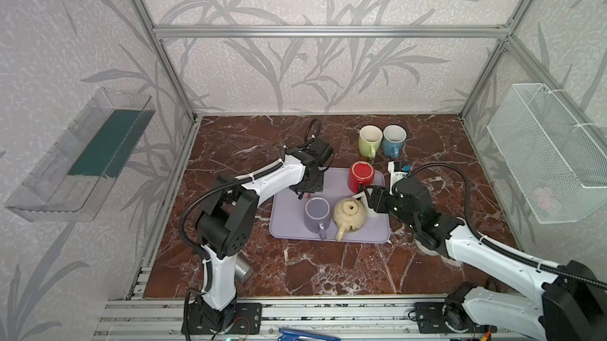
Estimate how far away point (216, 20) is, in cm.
95.7
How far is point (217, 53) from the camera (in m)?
1.051
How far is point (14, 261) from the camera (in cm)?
54.9
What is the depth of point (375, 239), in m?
0.889
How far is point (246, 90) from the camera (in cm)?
119.1
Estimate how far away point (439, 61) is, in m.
1.093
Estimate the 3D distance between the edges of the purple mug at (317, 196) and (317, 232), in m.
0.105
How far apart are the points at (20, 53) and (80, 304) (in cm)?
58.7
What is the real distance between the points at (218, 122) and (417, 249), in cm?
90.8
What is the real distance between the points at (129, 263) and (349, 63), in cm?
99.7
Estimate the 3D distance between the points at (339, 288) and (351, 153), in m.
0.484
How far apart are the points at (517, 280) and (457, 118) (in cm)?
88.5
